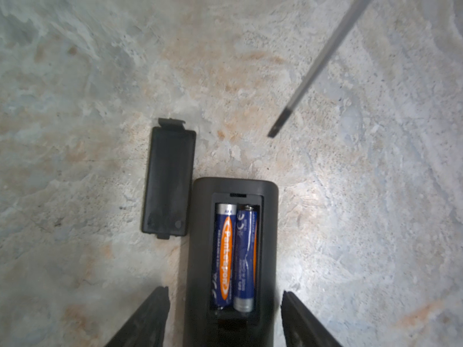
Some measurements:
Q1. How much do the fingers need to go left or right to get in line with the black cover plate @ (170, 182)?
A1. 1.1 inches left

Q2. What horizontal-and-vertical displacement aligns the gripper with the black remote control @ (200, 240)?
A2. 0.4 inches left, then 1.0 inches up

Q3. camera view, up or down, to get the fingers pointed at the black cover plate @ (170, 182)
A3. up

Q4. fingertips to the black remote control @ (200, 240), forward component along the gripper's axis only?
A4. 0.4 inches

